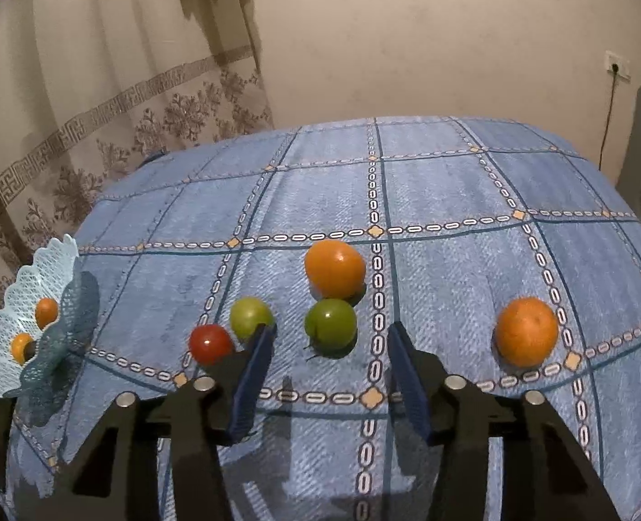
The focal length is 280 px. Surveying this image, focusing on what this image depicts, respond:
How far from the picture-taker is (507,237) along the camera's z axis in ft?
0.60

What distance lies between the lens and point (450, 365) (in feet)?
0.45

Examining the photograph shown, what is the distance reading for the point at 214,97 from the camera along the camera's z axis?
80.7 centimetres

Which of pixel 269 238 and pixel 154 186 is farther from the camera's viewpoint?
pixel 154 186

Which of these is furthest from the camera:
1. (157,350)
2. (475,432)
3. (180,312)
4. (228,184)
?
(228,184)

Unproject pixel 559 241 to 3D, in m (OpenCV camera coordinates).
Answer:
(0.192, -0.014, 0.163)

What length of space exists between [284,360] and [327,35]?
104.6 cm

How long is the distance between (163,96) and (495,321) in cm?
78.1

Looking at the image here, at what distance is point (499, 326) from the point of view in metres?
0.13

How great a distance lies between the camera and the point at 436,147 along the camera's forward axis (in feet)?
0.99

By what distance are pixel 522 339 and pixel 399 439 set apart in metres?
0.08

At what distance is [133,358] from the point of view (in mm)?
177

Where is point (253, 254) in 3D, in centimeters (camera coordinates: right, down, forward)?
(-5.6, -0.5, 23.1)

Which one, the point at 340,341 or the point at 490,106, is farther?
the point at 490,106

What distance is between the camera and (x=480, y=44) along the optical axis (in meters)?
0.64

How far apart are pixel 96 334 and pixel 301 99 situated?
3.420 feet

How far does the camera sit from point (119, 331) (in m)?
0.20

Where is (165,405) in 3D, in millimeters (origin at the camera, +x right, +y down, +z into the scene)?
(-48, 44, 68)

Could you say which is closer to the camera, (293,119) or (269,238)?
(269,238)

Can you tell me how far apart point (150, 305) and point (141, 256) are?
78 millimetres

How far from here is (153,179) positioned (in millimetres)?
398

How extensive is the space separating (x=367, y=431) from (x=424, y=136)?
0.35 m

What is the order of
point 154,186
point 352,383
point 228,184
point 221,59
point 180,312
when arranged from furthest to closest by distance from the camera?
point 221,59, point 154,186, point 228,184, point 180,312, point 352,383
